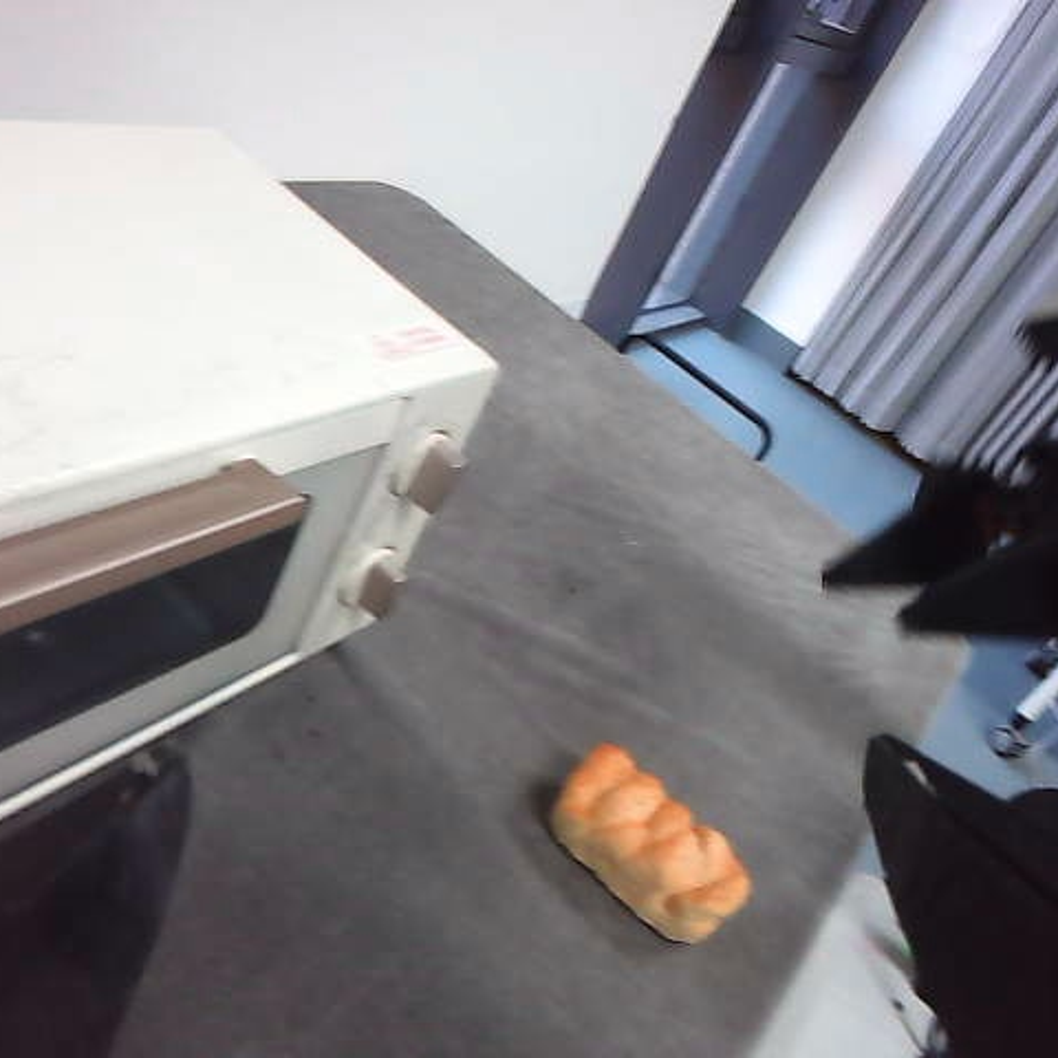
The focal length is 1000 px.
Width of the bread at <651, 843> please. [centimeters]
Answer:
around 6.0cm
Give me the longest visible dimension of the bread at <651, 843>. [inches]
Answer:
around 4.1in
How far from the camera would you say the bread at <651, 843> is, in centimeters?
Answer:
around 50.8cm
